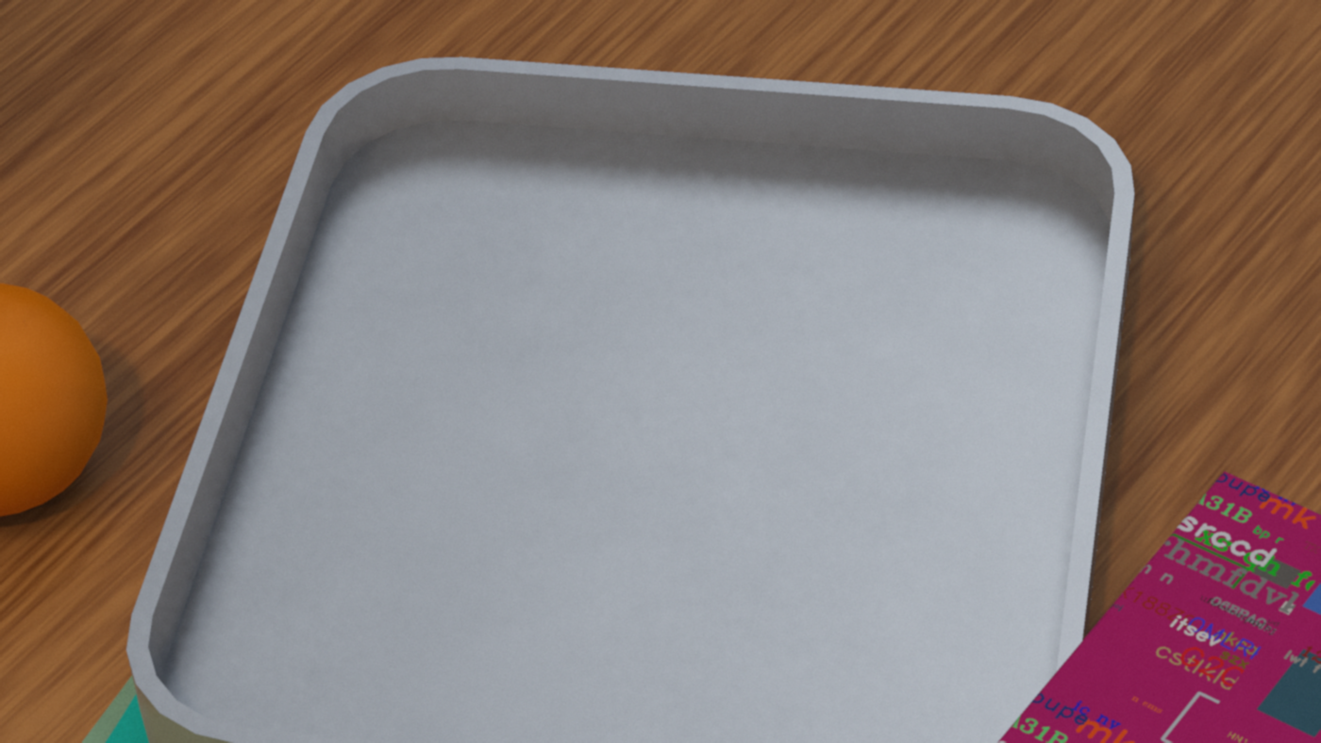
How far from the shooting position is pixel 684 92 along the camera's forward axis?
1022mm

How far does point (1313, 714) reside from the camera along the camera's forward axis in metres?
0.79

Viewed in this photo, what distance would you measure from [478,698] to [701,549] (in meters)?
0.07

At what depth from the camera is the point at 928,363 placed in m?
0.96

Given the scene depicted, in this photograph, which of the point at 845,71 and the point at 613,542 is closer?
the point at 613,542

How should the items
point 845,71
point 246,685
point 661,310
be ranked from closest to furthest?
point 246,685, point 661,310, point 845,71

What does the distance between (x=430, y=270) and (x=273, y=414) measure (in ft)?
0.22

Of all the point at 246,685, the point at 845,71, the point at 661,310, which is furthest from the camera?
the point at 845,71

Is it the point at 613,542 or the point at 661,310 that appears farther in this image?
the point at 661,310

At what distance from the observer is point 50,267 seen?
1.01 m

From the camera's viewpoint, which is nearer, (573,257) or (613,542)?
(613,542)

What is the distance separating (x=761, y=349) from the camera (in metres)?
0.97

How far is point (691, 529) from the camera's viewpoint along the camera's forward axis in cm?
92.5

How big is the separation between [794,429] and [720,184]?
9.8 cm

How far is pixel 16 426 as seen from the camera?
0.91 m

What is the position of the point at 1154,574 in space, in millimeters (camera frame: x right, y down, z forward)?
(110, 45, 824)

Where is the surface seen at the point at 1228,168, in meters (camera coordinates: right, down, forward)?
(0.157, -0.056, 1.018)

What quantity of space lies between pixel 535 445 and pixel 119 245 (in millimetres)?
146

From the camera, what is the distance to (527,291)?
0.99 m

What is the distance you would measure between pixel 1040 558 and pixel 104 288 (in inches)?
10.67

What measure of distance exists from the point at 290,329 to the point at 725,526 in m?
0.14

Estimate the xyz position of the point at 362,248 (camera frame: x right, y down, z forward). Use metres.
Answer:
(-0.081, -0.034, 1.006)

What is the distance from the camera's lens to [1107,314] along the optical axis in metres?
0.95
